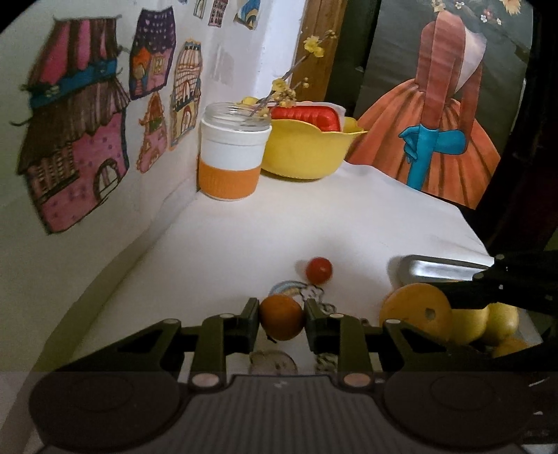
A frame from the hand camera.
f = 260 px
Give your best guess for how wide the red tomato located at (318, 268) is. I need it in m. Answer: 0.023 m or so.
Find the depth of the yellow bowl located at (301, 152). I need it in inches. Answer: The yellow bowl located at (301, 152) sits about 13.1 in away.
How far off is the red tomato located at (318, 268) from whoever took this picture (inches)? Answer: It's roughly 8.5 in from the lens.
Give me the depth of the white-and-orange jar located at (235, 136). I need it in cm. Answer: Estimated at 25.3 cm.
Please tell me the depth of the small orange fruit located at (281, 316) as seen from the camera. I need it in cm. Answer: Estimated at 13.9 cm.
